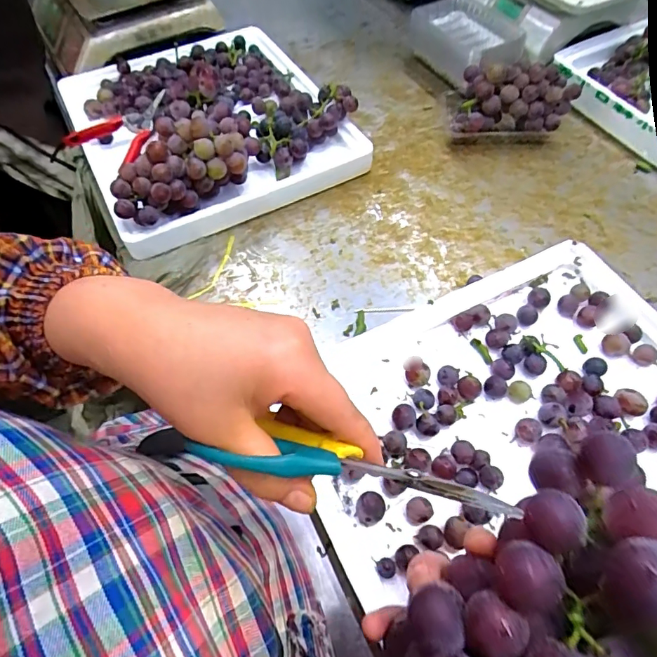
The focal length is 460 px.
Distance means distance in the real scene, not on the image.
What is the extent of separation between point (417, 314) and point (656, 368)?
0.263 metres

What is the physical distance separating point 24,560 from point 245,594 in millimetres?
111

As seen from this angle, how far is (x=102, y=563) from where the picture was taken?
187mm

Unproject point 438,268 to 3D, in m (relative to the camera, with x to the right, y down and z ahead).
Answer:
(0.146, -0.080, 0.608)

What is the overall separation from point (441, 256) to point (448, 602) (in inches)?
18.94

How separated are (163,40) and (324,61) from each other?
0.295 m

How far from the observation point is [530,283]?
0.562 metres

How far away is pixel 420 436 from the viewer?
47.1cm

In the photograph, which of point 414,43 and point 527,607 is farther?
point 414,43

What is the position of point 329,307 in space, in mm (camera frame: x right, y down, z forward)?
(1, -26, 581)

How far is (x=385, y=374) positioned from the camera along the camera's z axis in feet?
1.684

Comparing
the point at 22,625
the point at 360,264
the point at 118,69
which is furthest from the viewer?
the point at 118,69

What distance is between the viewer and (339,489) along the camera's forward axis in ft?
1.482

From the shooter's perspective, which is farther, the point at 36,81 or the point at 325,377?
the point at 36,81

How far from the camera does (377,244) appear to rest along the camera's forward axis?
2.073 feet

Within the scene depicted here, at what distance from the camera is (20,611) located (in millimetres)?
158

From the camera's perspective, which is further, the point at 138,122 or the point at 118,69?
the point at 118,69

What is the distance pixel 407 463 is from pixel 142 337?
319 millimetres

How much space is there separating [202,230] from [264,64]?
353 millimetres

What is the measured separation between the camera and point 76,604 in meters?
0.173

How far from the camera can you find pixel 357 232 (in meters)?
0.644

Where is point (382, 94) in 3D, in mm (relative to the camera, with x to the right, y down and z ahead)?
(94, -410, 803)

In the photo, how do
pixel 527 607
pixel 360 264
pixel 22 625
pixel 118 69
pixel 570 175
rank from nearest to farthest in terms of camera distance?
pixel 22 625
pixel 527 607
pixel 360 264
pixel 570 175
pixel 118 69
